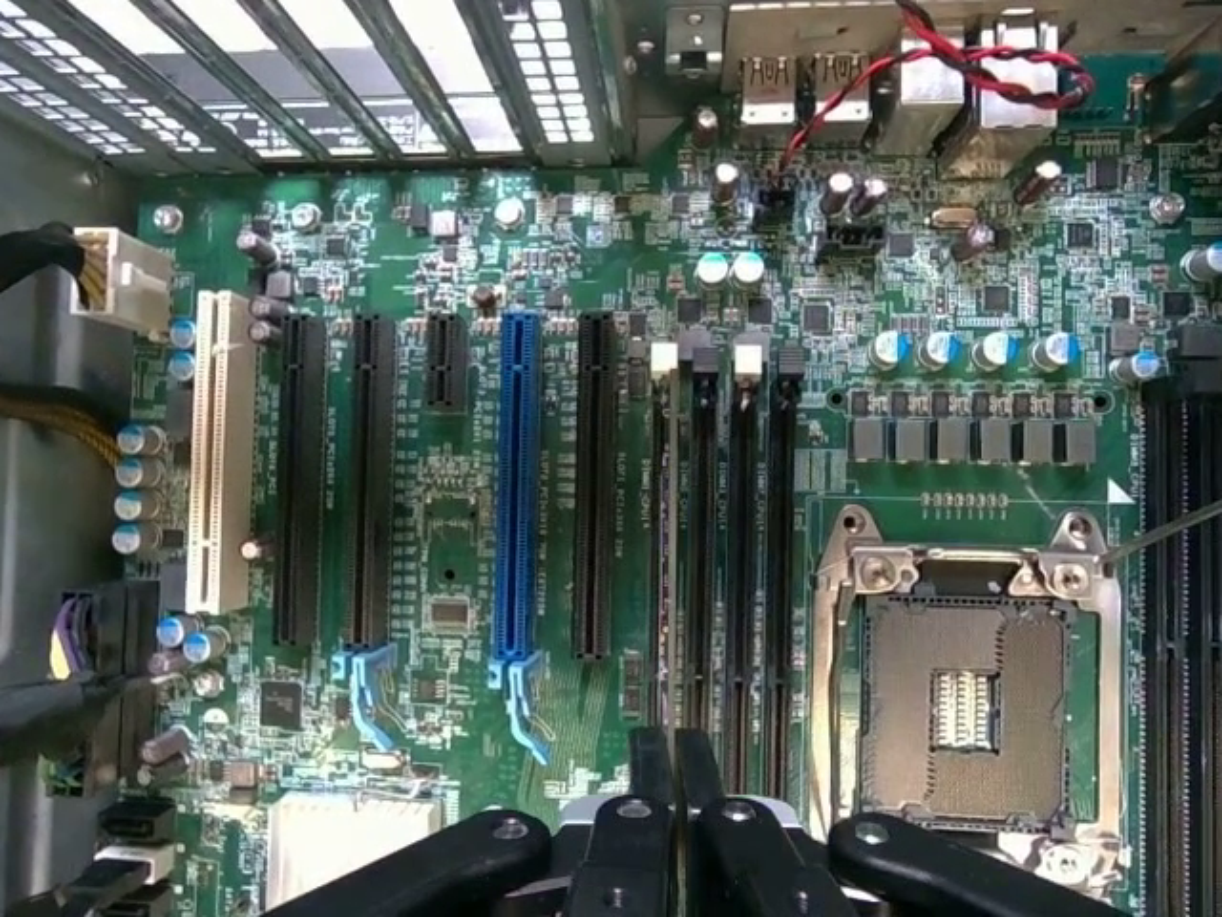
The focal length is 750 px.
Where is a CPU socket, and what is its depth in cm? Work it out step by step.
Location: (967, 688)
Edges: (810, 698), (1121, 703)
Size in the image = √((1121 - 810)² + (703 - 698)²) = 311 px
Real size ≈ 7.8 cm
Depth = focal length × real size / size in the image = 750 × 7.8 / 311 = 18.8 cm
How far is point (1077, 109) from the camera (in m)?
0.19
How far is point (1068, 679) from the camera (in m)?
0.19
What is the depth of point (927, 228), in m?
0.20
